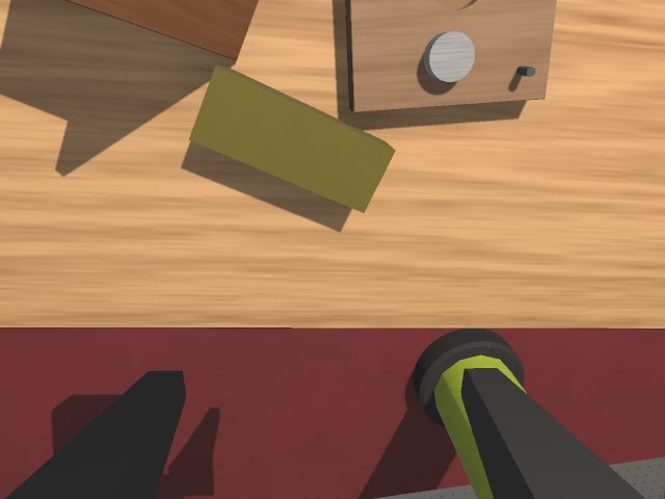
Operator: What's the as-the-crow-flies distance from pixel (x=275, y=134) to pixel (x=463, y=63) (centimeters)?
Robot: Around 11.8 centimeters.
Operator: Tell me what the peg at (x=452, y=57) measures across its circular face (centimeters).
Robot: Around 2.7 centimeters.
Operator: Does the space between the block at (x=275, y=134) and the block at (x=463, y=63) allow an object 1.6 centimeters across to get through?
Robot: No.
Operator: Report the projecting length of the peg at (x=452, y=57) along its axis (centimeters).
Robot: Around 1.1 centimeters.
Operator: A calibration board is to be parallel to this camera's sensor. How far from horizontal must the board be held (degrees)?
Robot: Around 24°.
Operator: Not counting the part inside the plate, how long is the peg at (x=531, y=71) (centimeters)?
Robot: Around 1.3 centimeters.
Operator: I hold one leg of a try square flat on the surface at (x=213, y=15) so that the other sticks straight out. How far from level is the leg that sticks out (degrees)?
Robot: Around 28°.
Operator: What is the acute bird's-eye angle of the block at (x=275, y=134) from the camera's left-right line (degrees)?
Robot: Around 25°.
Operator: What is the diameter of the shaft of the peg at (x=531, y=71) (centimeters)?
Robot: Around 0.6 centimeters.
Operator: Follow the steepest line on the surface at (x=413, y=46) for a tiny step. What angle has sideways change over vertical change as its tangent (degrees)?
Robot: Around 90°.
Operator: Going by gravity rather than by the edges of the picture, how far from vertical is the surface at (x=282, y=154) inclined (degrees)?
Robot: Around 90°.
